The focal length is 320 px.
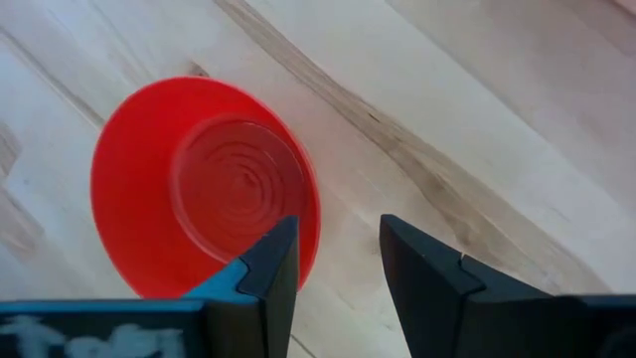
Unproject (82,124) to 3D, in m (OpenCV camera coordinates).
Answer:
(-0.158, -0.035, 0.217)

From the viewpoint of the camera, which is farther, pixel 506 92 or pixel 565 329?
pixel 506 92

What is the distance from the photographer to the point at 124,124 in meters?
0.160

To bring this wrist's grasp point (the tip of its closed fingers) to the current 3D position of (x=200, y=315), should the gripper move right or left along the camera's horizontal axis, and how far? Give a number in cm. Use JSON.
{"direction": "left", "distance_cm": 2.3}

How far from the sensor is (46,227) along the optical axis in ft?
0.794

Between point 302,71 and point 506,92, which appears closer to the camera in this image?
point 506,92

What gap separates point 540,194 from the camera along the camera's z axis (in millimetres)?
153

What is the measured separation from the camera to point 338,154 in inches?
6.89

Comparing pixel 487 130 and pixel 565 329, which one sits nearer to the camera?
pixel 565 329

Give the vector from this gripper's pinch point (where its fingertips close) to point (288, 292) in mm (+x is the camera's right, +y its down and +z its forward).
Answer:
(-18, 12, -25)

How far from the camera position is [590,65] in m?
0.139

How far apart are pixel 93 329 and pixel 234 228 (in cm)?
16.5

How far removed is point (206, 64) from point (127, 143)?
62mm

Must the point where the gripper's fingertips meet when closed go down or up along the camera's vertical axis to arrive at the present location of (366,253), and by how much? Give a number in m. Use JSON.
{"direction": "down", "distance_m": 0.024}

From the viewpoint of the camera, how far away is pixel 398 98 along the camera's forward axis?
0.162 meters

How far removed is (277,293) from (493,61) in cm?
14.4

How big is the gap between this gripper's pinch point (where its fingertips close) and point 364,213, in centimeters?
6.9

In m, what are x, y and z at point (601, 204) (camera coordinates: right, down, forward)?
(0.130, 0.013, 0.147)

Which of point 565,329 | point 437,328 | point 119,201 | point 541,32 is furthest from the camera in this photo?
point 119,201

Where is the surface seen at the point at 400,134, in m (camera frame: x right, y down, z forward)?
(0.043, -0.021, 0.165)

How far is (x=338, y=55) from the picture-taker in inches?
6.56

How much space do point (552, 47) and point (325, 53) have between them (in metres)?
0.103

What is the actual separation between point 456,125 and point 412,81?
31 mm

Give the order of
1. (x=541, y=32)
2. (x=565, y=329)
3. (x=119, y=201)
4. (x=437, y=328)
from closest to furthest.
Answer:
1. (x=565, y=329)
2. (x=437, y=328)
3. (x=541, y=32)
4. (x=119, y=201)

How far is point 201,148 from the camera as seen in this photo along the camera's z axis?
7.55 inches

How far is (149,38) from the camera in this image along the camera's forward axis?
0.635 ft

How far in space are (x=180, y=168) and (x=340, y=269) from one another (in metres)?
0.113
